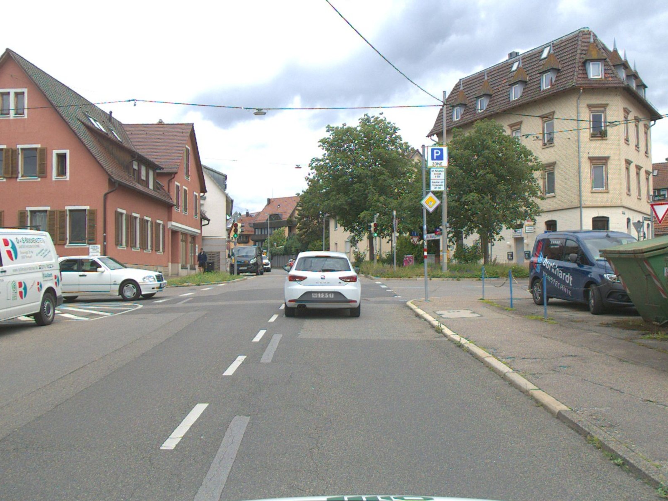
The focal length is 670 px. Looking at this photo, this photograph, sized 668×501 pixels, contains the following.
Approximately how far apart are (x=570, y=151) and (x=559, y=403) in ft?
132

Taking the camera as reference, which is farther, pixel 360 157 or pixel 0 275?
pixel 360 157

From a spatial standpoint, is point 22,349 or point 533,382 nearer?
point 533,382

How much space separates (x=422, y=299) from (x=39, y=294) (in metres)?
10.4

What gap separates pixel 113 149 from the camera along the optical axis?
1330 inches

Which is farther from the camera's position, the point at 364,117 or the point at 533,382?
the point at 364,117

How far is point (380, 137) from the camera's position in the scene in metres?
46.4

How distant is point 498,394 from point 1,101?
30.7m

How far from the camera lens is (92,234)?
30.6 metres

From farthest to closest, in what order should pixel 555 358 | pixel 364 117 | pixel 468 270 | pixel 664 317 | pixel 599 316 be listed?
1. pixel 364 117
2. pixel 468 270
3. pixel 599 316
4. pixel 664 317
5. pixel 555 358

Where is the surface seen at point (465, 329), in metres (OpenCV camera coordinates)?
(2.43, 1.39, 12.42)

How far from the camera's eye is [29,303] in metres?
13.3

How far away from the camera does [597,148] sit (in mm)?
43423

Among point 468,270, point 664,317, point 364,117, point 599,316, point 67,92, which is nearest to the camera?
point 664,317

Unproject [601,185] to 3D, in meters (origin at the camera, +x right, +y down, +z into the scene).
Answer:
(17.28, -3.98, 43.22)

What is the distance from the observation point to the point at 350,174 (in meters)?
47.4

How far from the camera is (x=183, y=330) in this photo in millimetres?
12997

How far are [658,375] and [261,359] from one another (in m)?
5.03

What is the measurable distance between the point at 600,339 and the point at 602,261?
14.7 feet

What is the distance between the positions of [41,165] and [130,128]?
1381 centimetres

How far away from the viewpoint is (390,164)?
49877 millimetres

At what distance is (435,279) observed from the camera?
32.8 m

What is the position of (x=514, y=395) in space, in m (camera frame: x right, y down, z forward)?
(1.90, 1.45, 7.06)
